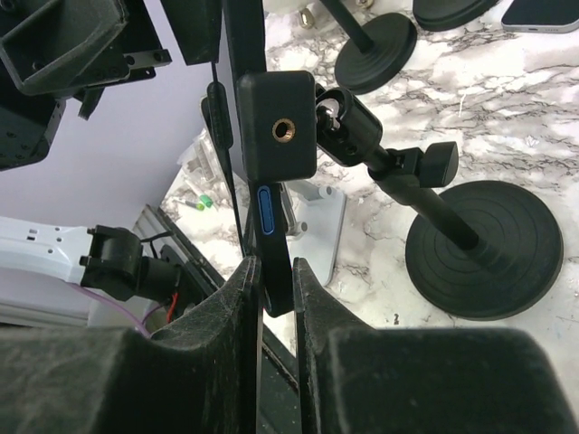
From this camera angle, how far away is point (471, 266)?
0.869ft

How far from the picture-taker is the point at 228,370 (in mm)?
67

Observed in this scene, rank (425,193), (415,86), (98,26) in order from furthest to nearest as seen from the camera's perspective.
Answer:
(415,86)
(425,193)
(98,26)

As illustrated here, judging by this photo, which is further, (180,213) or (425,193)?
(180,213)

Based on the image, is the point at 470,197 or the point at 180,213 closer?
the point at 470,197

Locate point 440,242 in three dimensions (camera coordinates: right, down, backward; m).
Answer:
(0.121, 0.019, -0.288)

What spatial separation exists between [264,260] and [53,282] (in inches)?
31.36

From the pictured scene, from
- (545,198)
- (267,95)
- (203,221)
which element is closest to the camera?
(267,95)

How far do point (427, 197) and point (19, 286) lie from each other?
0.827 m

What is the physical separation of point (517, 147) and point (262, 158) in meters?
0.265

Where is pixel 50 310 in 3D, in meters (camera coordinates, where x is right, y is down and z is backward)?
(-0.526, 0.198, -0.762)

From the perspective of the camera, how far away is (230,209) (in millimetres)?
554

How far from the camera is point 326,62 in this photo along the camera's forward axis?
526mm

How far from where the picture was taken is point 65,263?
442 millimetres

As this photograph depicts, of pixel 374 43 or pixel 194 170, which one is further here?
pixel 194 170

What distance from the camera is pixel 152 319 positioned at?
1.938ft

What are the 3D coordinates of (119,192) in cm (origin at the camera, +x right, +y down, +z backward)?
(-36.7, -5.8, -75.1)

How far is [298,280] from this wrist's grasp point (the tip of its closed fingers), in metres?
0.038

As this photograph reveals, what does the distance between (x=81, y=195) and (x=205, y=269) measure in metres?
0.366

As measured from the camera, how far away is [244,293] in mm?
101

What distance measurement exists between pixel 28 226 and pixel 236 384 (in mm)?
478

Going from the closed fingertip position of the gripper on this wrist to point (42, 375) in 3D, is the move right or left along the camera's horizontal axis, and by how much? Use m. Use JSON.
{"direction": "left", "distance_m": 0.016}

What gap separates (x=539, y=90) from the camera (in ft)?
0.964

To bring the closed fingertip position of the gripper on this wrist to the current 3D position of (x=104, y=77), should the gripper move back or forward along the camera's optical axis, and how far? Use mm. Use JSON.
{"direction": "forward", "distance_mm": 52}

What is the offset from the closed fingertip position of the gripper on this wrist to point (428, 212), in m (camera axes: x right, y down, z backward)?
(0.089, -0.024, -0.068)

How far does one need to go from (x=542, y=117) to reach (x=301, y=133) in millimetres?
269

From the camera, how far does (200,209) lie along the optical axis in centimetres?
61.7
